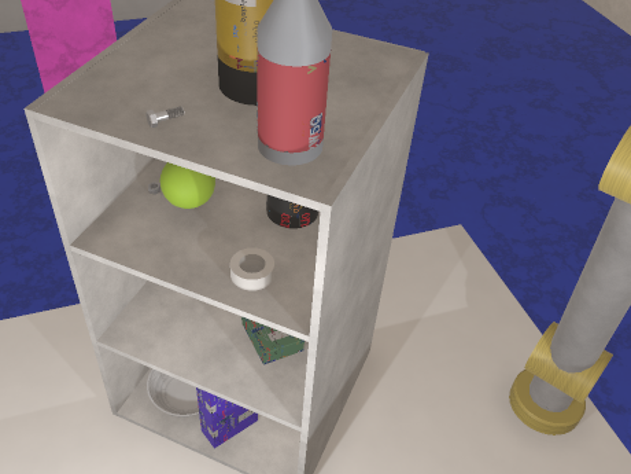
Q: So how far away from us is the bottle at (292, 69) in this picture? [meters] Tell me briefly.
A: From the viewpoint of this photo, the bottle at (292, 69) is 0.579 m away.
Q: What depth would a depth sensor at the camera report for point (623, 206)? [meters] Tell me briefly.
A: Along the camera's viewing axis, point (623, 206) is 0.761 m out.
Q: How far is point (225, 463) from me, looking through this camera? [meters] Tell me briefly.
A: In camera coordinates, point (225, 463) has a depth of 1.051 m.
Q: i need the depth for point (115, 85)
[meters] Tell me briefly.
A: The range from the camera to point (115, 85) is 0.737 m.
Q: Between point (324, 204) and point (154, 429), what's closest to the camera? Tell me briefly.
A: Checking point (324, 204) against point (154, 429), the one with less depth is point (324, 204).
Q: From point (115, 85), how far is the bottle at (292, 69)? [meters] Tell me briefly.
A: As the crow flies, point (115, 85) to the bottle at (292, 69) is 0.259 m.
